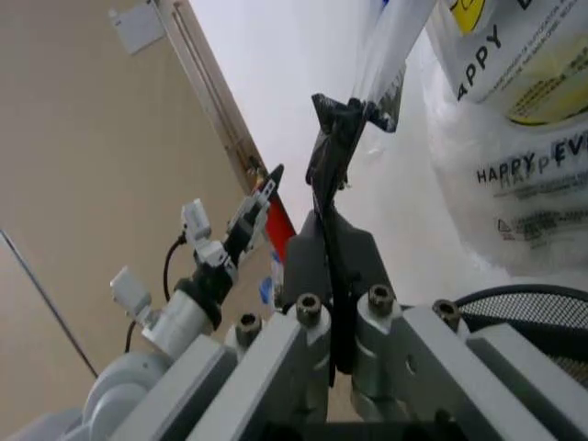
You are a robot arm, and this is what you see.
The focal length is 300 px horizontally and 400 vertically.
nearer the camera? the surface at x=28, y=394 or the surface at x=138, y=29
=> surface at x=28, y=394
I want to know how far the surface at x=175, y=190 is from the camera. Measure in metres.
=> 2.08
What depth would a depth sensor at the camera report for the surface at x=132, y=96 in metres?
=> 1.96
